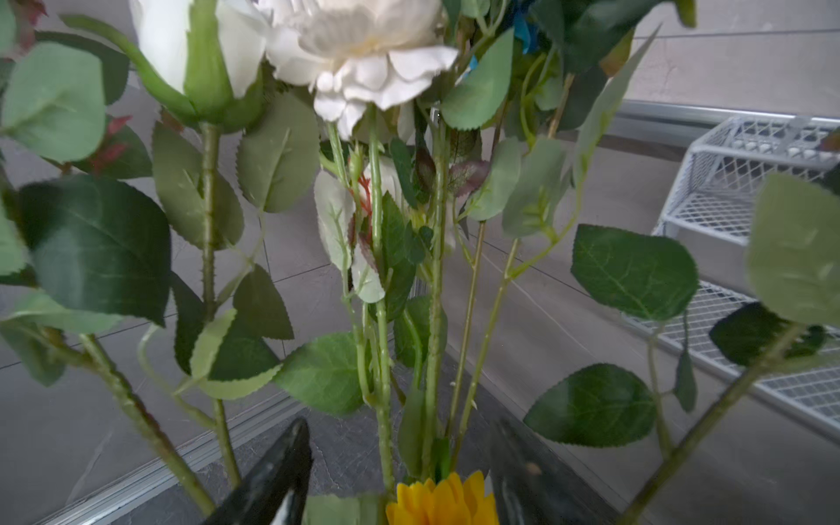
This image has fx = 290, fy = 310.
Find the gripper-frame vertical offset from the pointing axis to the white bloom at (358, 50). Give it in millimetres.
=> The gripper's vertical error to the white bloom at (358, 50), expressed in its own frame, is 104 mm up.
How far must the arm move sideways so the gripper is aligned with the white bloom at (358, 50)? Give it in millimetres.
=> 17 mm left to line up with the white bloom at (358, 50).
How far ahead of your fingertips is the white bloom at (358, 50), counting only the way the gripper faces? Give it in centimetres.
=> 5.8 cm ahead.
